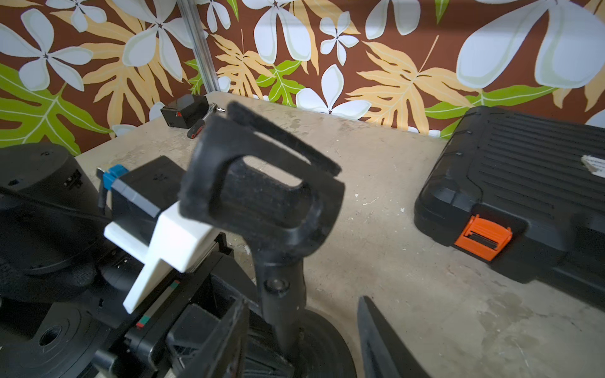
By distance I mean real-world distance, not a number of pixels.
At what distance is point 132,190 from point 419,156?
1.472ft

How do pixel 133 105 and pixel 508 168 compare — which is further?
pixel 133 105

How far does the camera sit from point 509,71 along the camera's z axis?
373mm

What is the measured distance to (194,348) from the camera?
12.5cm

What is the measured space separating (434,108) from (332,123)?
22.4 centimetres

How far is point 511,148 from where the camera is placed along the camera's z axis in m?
0.287

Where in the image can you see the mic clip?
(262, 190)

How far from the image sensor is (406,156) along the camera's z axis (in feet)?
1.373

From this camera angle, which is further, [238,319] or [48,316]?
[48,316]

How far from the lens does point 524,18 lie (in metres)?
0.332

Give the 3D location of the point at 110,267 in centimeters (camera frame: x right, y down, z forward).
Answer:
(-14.2, 5.5, 15.8)

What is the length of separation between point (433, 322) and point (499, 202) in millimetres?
136

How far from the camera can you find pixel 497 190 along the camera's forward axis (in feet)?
0.768

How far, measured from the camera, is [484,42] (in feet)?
1.214

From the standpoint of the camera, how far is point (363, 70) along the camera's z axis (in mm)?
499

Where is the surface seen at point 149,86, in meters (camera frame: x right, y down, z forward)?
(-0.455, -0.287, 0.638)

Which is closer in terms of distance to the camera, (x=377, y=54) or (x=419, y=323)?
(x=419, y=323)

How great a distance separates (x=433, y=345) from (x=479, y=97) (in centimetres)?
43.3
